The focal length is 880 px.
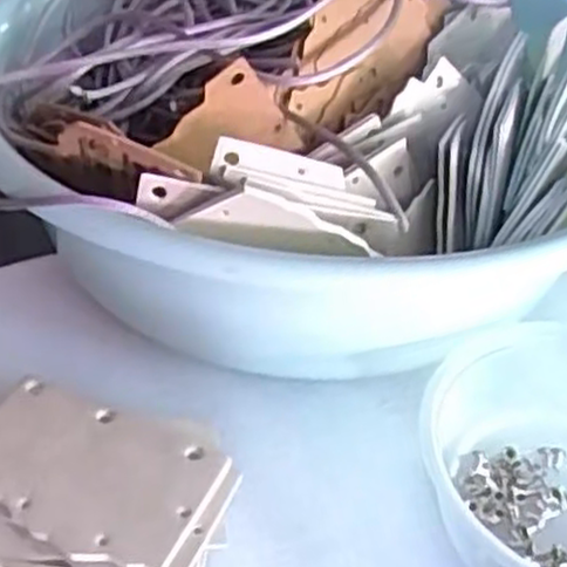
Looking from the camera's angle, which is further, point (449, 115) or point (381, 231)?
point (449, 115)

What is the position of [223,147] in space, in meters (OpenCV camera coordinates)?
(-0.019, -0.043, 0.278)

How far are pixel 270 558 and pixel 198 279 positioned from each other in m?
0.099

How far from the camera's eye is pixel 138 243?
266mm

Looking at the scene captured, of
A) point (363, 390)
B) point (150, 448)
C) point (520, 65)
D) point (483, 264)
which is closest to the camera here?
point (483, 264)

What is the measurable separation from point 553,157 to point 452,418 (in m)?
0.106

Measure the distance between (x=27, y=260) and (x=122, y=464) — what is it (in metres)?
0.135

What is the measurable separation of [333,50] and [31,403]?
187 millimetres

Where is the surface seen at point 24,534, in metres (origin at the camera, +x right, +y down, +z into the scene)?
(-0.083, 0.080, 0.283)

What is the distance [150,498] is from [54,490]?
0.032 meters

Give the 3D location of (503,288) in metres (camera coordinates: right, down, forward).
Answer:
(0.072, 0.002, 0.290)

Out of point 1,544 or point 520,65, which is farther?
point 520,65

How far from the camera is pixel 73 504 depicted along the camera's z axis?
11.36 inches

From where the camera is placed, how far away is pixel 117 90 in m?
0.353

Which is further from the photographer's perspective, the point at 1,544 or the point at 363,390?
the point at 363,390

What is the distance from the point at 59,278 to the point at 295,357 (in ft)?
0.407

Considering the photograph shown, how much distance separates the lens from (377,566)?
11.72 inches

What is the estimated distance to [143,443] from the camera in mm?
309

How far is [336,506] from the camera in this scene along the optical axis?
313 mm

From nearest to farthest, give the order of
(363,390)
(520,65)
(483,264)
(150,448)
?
(483,264), (150,448), (363,390), (520,65)

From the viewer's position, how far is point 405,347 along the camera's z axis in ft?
1.050

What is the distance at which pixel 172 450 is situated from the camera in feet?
1.013

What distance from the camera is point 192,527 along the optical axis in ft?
0.948
